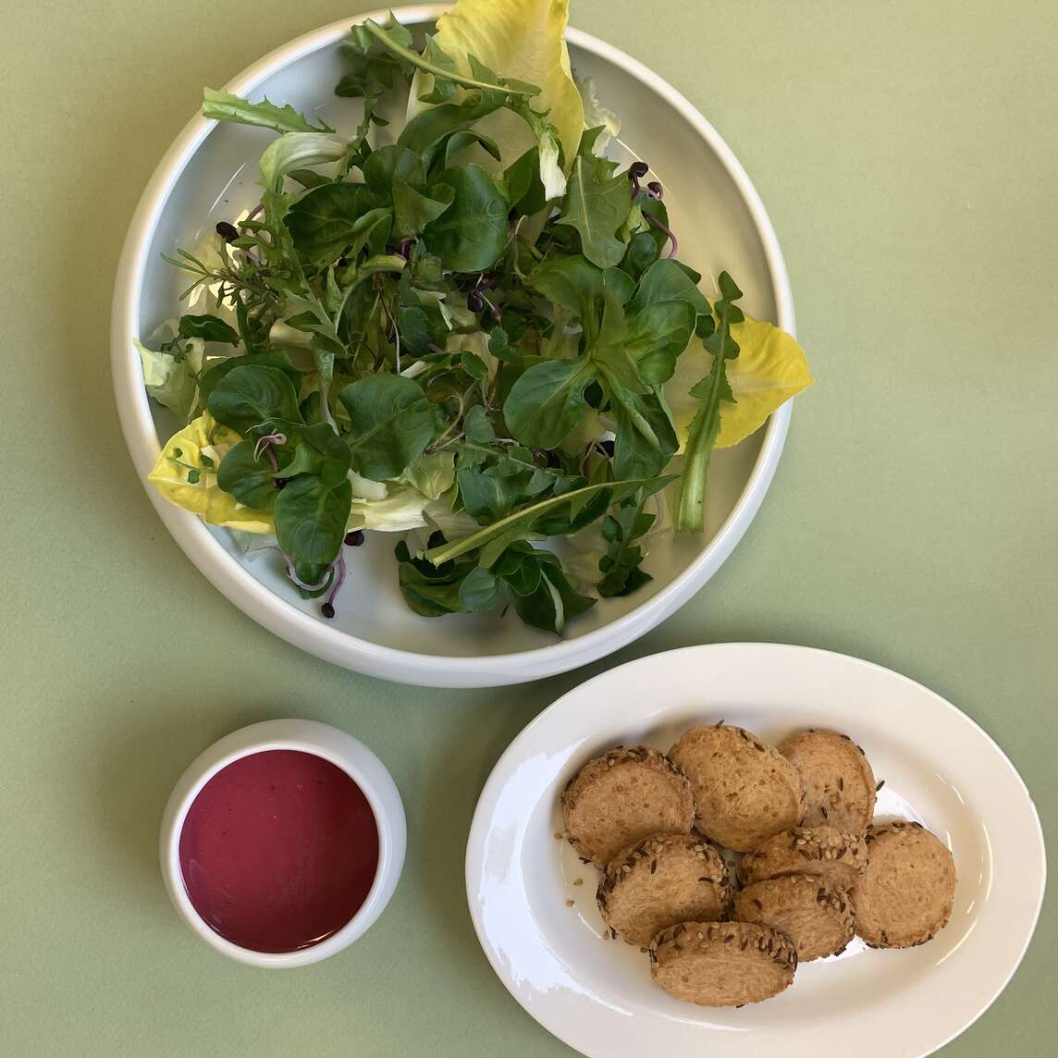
[INFO] distance from the stack of biscuits at [774, 869] to the purple sprout at [653, 195]: 22.8 centimeters
[INFO] breadth of the small white ramekin at [338, 757]: 8.1 centimeters
[INFO] the small white ramekin at [338, 757] distance from viewpoint: 44.5 centimeters
[INFO] the stack of biscuits at [774, 869] major axis length: 13.2 centimeters
